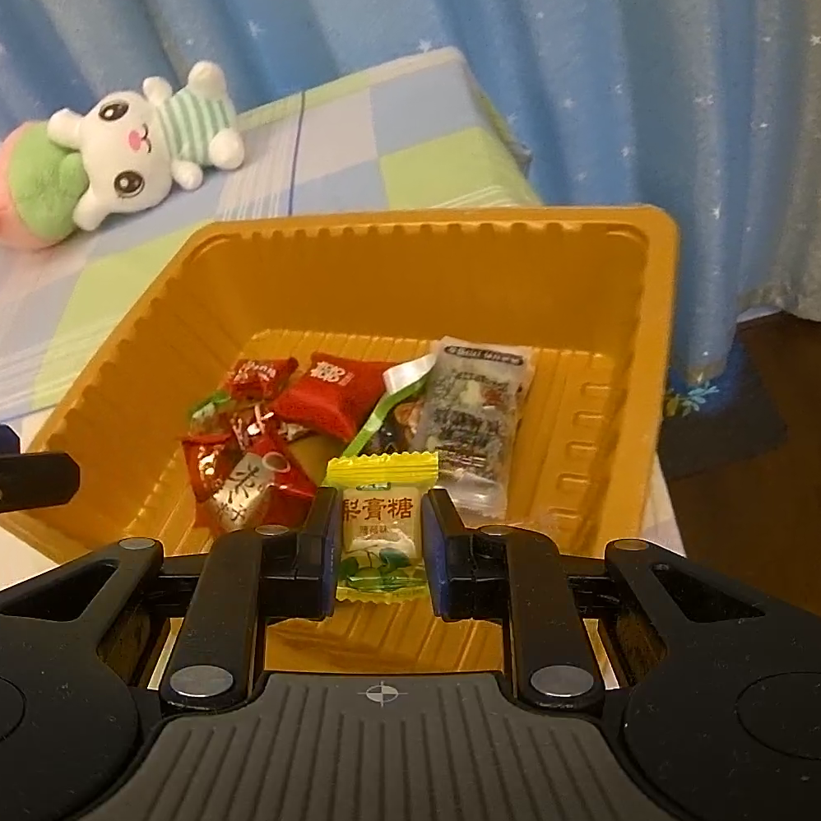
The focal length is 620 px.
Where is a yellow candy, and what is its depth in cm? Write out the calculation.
Position in the image: (382, 522)
Opposite edges: (380, 455), (380, 601)
Size in pixels = 601 - 455 = 146 px
Real size ≈ 3.4 cm
Depth = focal length × real size / size in pixels = 620 × 3.4 / 146 = 14.4 cm
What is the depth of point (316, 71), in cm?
73.2
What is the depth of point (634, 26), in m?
0.679
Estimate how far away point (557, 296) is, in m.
0.276
